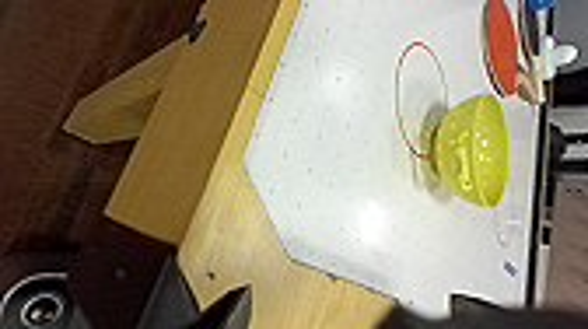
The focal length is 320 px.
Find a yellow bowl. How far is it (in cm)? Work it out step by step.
Location: (470, 155)
Edges: (470, 99), (470, 201)
Span in the image = 201 − 99 = 102 px
Real span ≈ 10.1 cm
Depth = focal length × real span / span in the image = 320 × 10.1 / 102 = 31.7 cm
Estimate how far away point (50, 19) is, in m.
0.758
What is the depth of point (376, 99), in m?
0.285
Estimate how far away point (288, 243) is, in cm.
20.9
